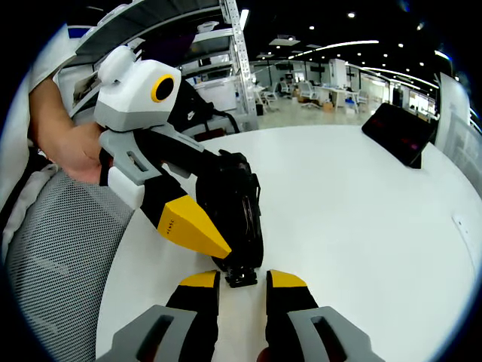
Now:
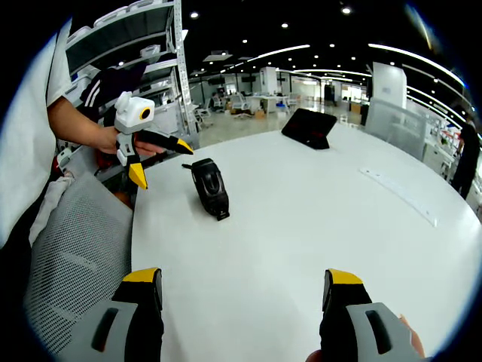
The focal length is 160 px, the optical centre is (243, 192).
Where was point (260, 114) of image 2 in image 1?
[329, 106]
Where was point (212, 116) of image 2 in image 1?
[279, 101]
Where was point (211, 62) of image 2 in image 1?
[278, 47]
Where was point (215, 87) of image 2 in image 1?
[283, 72]
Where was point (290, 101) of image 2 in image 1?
[359, 98]
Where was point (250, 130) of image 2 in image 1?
[316, 122]
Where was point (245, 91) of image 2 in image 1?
[313, 80]
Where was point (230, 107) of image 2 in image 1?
[297, 94]
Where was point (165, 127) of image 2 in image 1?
[222, 102]
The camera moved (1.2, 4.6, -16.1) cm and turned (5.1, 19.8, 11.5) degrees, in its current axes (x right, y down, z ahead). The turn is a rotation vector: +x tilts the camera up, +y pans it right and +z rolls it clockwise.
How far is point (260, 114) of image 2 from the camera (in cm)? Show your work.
Same point in image 1: (329, 106)
Lens distortion: too large to triangulate
Depth by eye ≈ 397.2 cm
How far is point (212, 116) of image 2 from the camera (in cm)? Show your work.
Same point in image 1: (279, 101)
Lens distortion: too large to triangulate
Depth by eye ≈ 439.6 cm
